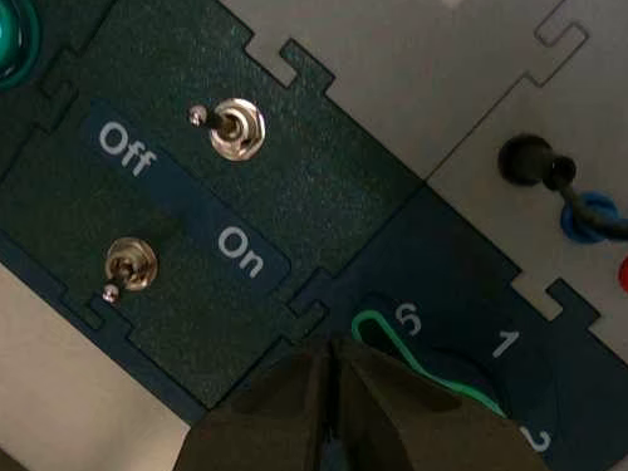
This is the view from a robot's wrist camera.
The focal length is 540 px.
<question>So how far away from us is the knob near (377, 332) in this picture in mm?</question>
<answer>156</answer>
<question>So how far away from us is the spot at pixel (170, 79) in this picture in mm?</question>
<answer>151</answer>
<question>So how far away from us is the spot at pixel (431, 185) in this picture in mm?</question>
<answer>148</answer>
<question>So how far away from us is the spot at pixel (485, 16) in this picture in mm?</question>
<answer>139</answer>
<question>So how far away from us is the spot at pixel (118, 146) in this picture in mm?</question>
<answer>157</answer>
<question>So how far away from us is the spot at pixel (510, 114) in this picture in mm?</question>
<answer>142</answer>
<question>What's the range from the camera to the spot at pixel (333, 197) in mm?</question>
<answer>152</answer>
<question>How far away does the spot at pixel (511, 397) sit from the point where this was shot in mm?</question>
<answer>157</answer>
